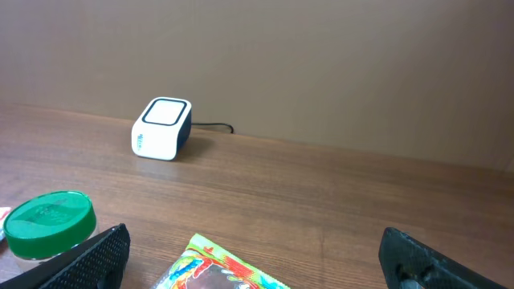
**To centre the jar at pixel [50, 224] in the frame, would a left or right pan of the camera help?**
Left

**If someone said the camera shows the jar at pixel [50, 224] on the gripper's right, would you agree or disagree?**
Disagree

